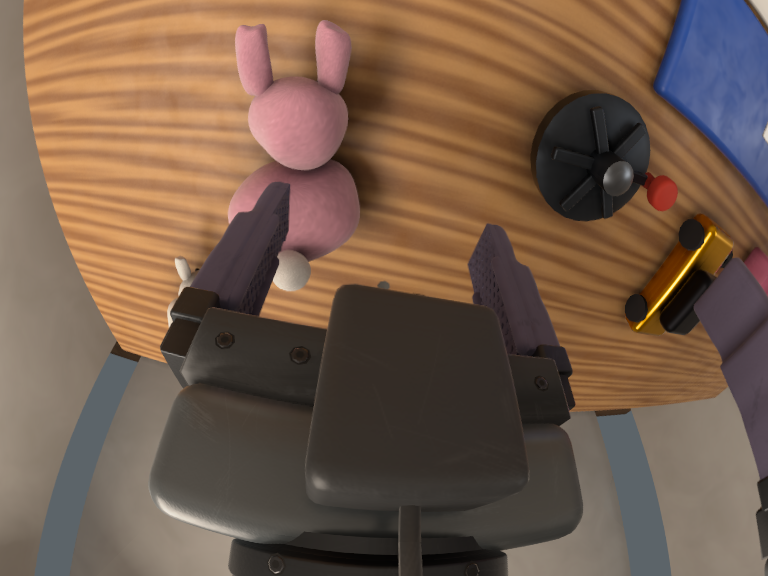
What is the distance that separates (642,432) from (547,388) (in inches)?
102.24

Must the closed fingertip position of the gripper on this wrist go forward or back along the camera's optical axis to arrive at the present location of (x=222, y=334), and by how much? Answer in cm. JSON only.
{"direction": "back", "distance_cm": 8.8}

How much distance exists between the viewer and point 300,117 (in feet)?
0.498

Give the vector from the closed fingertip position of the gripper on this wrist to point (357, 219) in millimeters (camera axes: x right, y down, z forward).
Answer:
(-21, -20, 80)

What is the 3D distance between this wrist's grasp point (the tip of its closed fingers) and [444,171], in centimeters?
11.9

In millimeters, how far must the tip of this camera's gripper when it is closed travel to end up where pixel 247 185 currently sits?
111

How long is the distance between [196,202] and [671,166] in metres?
0.463

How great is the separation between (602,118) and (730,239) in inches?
10.73

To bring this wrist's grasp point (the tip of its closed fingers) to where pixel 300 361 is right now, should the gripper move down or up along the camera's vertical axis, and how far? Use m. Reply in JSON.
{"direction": "down", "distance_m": 0.047}

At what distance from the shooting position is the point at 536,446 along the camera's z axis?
0.062m

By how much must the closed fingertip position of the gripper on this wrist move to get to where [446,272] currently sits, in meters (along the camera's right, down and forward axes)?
(0.061, 0.015, 0.162)

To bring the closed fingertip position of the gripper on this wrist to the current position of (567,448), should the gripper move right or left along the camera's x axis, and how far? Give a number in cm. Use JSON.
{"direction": "right", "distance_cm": 4.3}

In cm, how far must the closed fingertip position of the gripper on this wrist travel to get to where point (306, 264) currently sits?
7.6

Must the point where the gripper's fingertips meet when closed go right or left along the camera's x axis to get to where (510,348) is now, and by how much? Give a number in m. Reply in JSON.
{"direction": "right", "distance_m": 0.045}

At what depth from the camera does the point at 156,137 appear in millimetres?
214

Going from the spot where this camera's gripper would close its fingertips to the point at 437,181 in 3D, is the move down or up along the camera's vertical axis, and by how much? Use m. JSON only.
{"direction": "up", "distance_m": 0.056}

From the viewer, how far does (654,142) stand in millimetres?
202

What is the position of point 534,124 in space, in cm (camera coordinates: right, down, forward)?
(11.7, -12.7, 21.1)

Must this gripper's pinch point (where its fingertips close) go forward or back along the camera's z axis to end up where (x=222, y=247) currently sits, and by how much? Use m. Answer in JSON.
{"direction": "back", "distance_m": 0.055}

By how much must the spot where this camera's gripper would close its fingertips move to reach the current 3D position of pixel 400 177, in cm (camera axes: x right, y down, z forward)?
(1.2, -5.8, 9.4)
